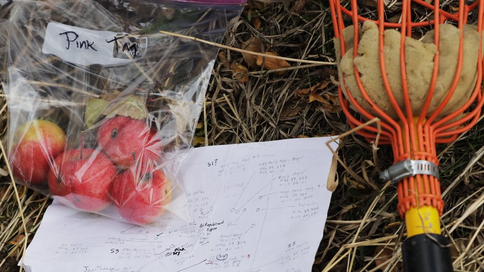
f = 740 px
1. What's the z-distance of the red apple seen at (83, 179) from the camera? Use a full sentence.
In camera coordinates, the red apple seen at (83, 179) has a depth of 70.1 cm.
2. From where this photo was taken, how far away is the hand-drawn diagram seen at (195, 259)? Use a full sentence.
Judging by eye, the hand-drawn diagram seen at (195, 259) is 67.8 cm from the camera.
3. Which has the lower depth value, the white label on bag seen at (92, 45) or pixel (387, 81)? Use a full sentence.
Of the two, the white label on bag seen at (92, 45) and pixel (387, 81), the one nearest the camera is pixel (387, 81).
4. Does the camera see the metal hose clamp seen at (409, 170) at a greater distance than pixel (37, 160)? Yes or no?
No.
